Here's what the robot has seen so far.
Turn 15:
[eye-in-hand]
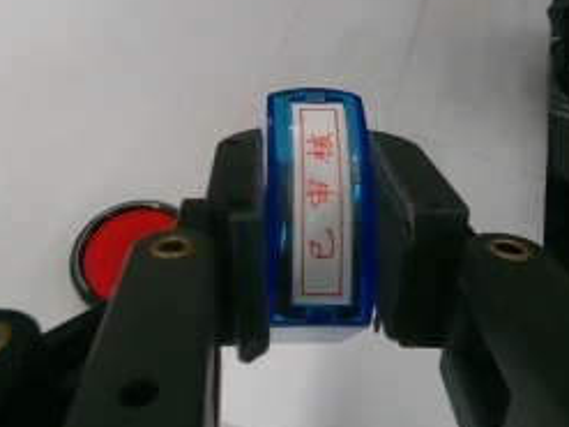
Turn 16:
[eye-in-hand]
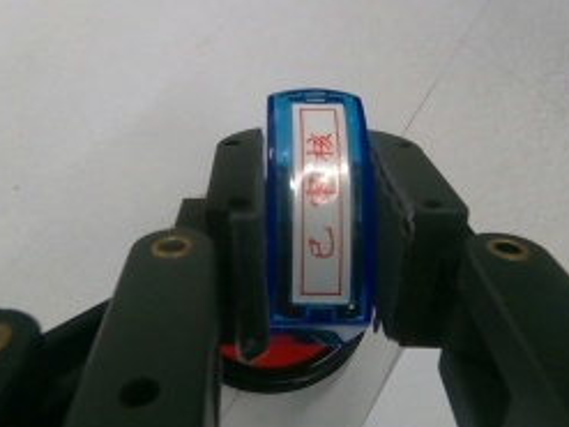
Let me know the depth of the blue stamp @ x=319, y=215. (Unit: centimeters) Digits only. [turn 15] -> 9.0
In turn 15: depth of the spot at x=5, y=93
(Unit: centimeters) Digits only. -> 31.9
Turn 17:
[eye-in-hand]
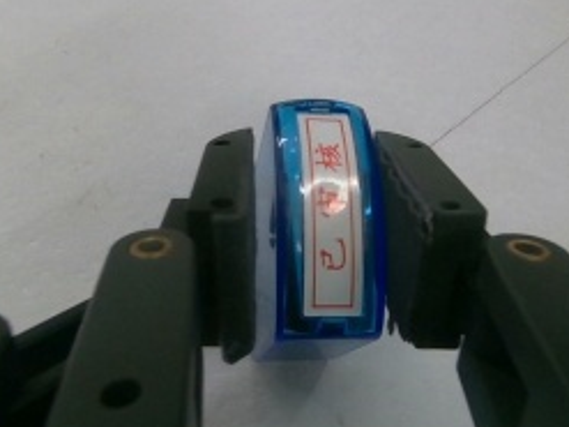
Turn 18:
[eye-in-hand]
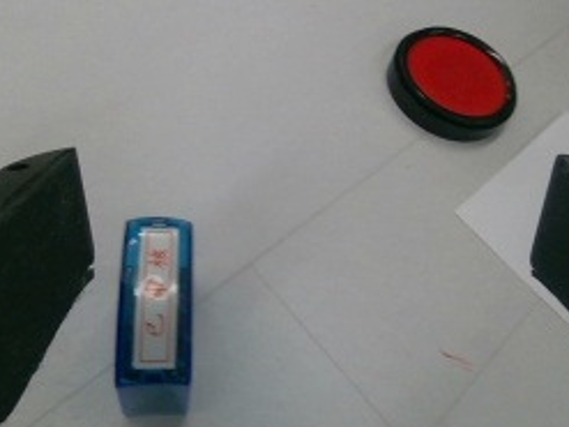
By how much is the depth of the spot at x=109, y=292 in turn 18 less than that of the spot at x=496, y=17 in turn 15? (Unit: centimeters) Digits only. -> 23.4
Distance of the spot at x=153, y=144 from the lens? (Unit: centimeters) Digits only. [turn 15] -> 30.9
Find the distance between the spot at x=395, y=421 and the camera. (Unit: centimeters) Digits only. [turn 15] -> 23.4
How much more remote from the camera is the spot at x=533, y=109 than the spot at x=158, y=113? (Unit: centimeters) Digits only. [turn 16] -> 4.2
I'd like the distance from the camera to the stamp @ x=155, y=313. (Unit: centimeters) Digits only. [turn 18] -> 12.7
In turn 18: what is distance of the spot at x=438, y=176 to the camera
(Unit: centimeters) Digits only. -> 24.2
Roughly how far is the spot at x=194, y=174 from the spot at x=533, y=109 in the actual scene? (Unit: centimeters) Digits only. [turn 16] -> 15.4
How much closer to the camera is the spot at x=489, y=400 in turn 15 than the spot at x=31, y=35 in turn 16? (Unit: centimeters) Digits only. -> 11.0
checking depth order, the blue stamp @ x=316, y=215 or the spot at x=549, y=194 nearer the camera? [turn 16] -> blue stamp @ x=316, y=215
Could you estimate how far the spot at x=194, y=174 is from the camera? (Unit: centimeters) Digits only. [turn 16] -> 17.7
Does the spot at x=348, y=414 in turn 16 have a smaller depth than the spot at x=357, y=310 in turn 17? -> Nope
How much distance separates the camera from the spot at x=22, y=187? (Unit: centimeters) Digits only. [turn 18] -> 7.7
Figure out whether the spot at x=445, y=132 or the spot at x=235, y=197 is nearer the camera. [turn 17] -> spot at x=235, y=197
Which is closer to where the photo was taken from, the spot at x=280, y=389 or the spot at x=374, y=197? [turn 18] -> spot at x=280, y=389
